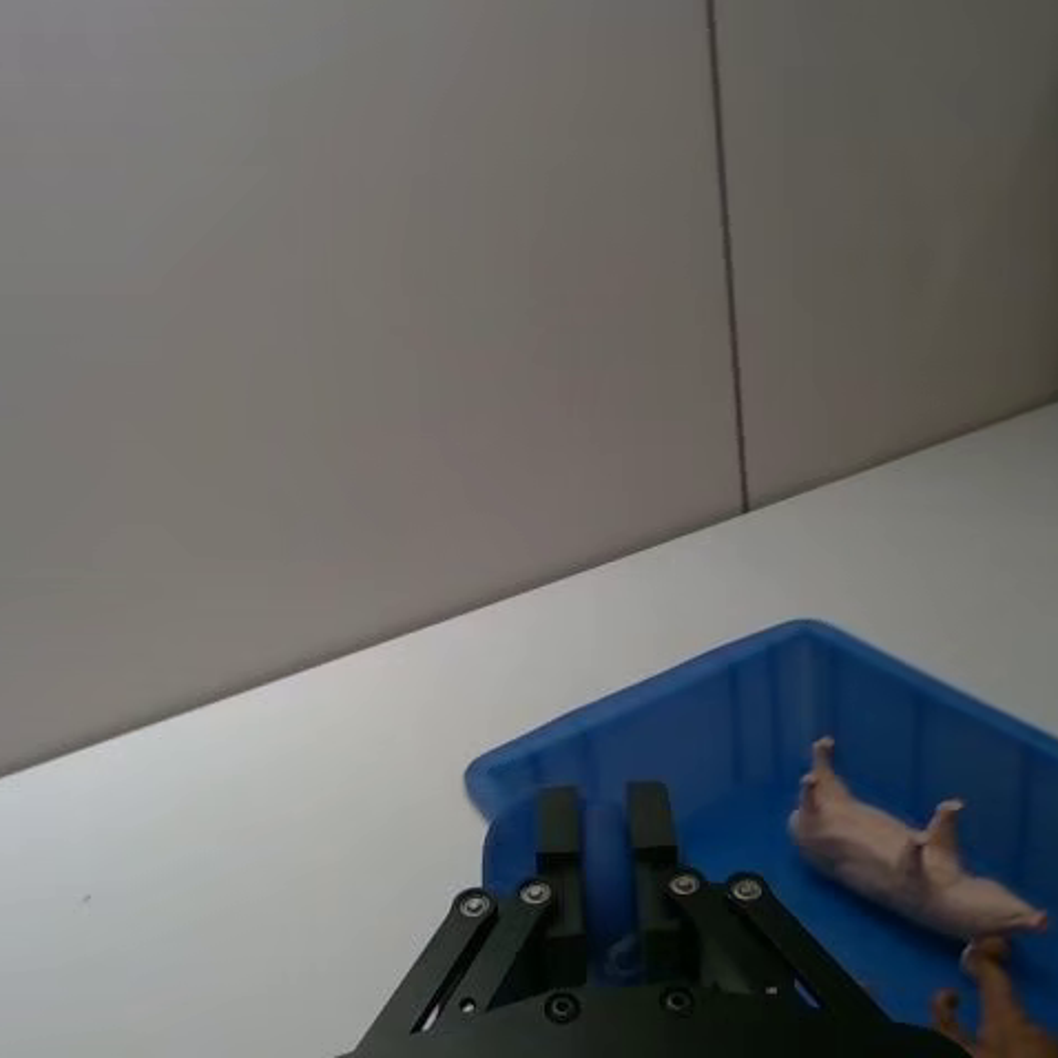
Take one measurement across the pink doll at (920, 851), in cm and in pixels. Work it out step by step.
Real span ≈ 4.6 cm
Edges: (892, 910), (946, 799)
Apparent span = sqrt((946 - 892)^2 + (910 - 799)^2) = 123 px
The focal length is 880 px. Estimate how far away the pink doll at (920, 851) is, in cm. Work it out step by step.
Distance from the camera = focal length * real span / apparent span = 880 * 4.6 / 123 = 32.9 cm
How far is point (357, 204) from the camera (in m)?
0.495
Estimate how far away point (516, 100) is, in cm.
52.7
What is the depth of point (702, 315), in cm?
63.1
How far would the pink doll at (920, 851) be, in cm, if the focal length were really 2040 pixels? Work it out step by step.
Distance from the camera = focal length * real span / apparent span = 2040 * 4.6 / 123 = 76.3 cm
